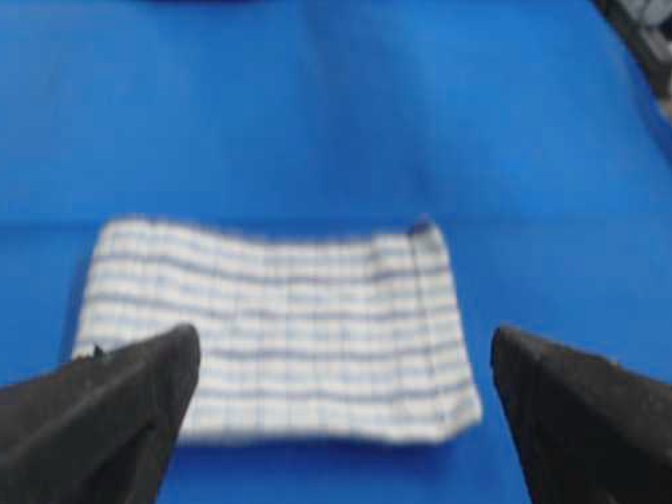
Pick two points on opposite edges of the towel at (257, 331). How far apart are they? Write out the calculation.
Physical size ≈ 18.4 cm
Edge pixels: (78, 329), (463, 335)
Apparent size = √((463 − 78)² + (335 − 329)²) = 385 px
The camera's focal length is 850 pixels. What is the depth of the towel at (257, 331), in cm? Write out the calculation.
Distance = focal length × physical size / apparent size = 850 × 18.4 / 385 = 40.6 cm
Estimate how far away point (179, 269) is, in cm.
43.1
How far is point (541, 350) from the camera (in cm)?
14.0
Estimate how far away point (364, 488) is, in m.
0.363
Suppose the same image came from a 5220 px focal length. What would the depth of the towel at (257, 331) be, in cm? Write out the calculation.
Distance = focal length × physical size / apparent size = 5220 × 18.4 / 385 = 249.5 cm
